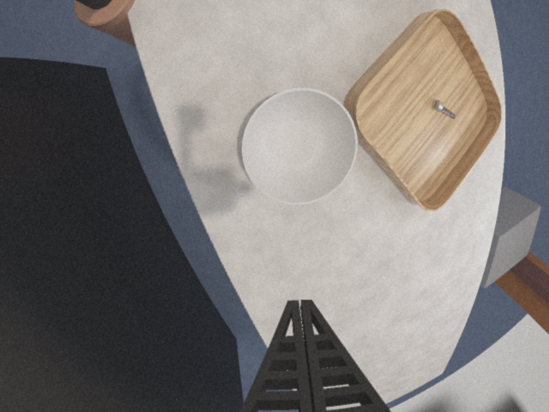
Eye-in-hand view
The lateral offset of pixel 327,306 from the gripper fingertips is 9.9 cm to the right.
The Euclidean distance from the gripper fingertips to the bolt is 41.9 cm.
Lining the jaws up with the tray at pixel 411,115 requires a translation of 21.0 cm to the right and 7.9 cm up.
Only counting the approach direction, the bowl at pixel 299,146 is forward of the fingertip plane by 27.4 cm.
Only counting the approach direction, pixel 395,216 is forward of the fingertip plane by 31.4 cm.
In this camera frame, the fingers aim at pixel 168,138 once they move up.
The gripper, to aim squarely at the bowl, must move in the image up.
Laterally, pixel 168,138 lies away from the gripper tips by 15.0 cm to the left.
